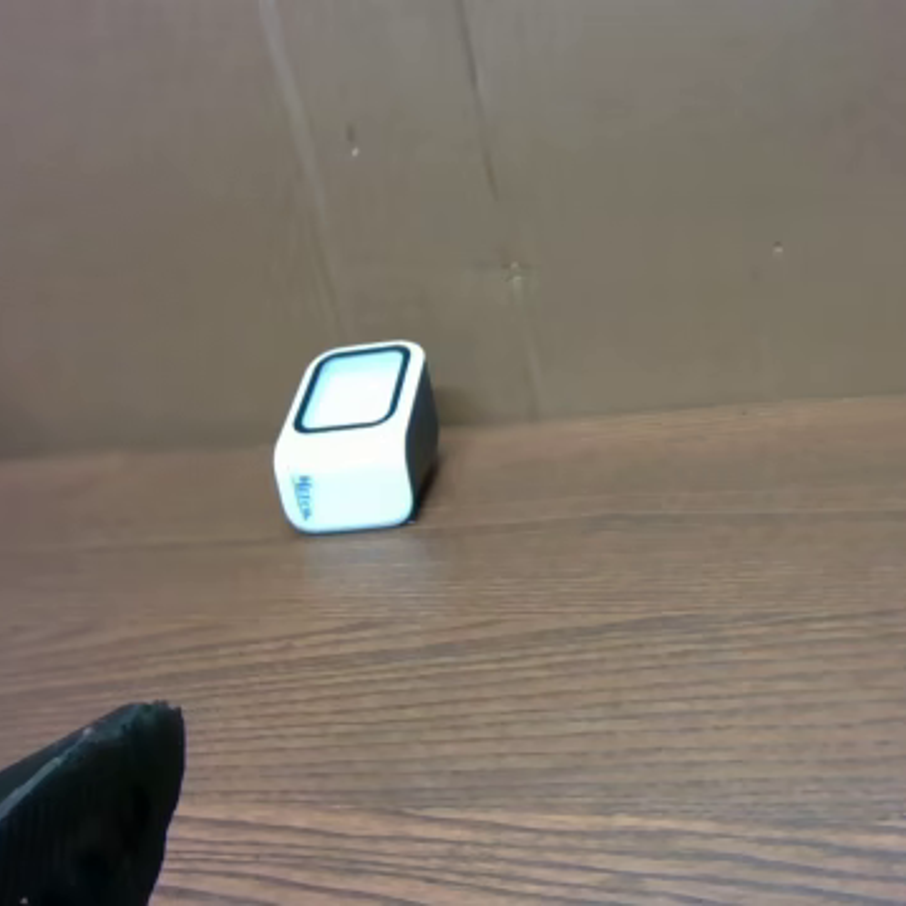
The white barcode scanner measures one hundred eight millimetres across.
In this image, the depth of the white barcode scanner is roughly five hundred eight millimetres.
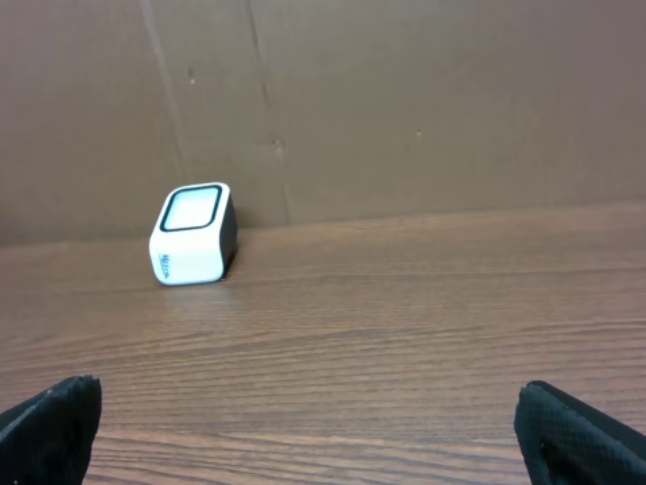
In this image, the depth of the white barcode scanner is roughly five hundred eight millimetres.
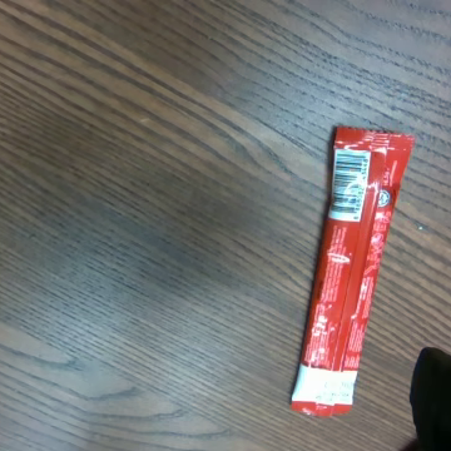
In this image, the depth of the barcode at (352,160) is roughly one hundred eighty-eight millimetres.
